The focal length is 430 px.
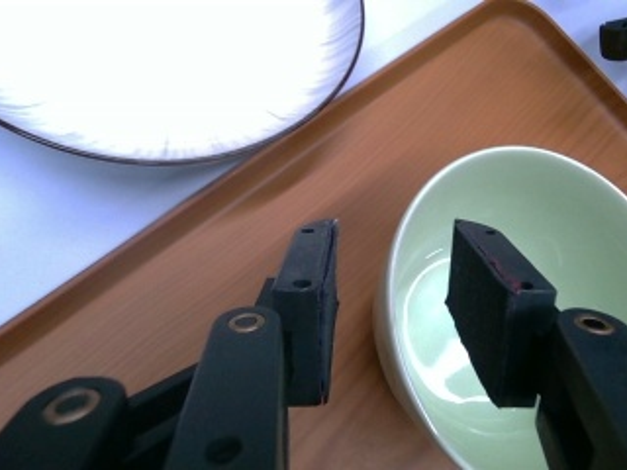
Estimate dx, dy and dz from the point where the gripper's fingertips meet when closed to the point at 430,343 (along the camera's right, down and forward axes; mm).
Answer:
(32, 41, 75)

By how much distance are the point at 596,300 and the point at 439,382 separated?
0.077m

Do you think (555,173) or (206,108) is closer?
(555,173)

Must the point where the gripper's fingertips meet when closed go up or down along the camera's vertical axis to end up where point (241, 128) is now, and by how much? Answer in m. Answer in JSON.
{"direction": "up", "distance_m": 0.055}

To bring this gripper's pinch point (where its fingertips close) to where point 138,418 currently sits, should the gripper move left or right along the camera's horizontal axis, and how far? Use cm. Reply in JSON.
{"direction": "left", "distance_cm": 4.6}

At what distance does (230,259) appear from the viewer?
0.184m

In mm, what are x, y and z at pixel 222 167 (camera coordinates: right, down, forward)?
(-41, -31, 198)

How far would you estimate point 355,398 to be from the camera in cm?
17.6

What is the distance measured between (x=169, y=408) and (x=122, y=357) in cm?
10.9

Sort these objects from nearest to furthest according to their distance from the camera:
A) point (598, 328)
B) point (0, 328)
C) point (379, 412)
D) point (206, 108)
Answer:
point (598, 328), point (0, 328), point (379, 412), point (206, 108)

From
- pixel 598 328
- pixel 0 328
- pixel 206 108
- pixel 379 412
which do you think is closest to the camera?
pixel 598 328

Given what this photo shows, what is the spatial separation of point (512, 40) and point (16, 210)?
0.280 metres

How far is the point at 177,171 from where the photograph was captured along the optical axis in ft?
0.635

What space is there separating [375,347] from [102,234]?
0.122m

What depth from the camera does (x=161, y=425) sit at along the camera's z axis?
6.6 cm

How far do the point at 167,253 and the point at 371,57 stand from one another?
0.494 feet

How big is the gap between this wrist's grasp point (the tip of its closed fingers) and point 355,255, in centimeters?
8.4

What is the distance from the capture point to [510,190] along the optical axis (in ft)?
0.555

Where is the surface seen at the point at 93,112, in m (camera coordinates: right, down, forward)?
(-0.091, -0.051, 0.185)

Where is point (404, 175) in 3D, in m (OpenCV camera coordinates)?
(0.047, -0.031, 0.214)

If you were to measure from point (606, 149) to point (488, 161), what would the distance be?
6.08 inches

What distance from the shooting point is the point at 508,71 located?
25.0cm

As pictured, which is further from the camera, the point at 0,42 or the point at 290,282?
the point at 0,42

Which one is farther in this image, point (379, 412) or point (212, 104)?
point (212, 104)

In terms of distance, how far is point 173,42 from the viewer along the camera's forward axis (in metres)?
0.205

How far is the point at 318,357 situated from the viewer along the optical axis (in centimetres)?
7.9

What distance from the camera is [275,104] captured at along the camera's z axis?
20.2 cm
